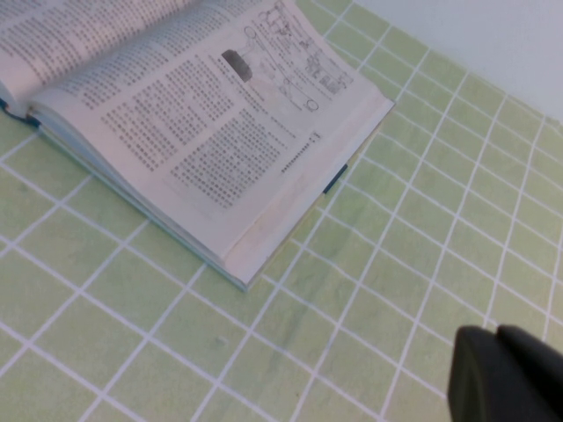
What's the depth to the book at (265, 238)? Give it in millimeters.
365 millimeters.
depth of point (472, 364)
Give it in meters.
0.100 meters.
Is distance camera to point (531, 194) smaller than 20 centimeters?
No.
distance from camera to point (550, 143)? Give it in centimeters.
55.6 centimeters.
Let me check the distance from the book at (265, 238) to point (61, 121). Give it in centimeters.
15.0 centimeters.
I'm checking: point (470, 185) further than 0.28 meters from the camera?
Yes.
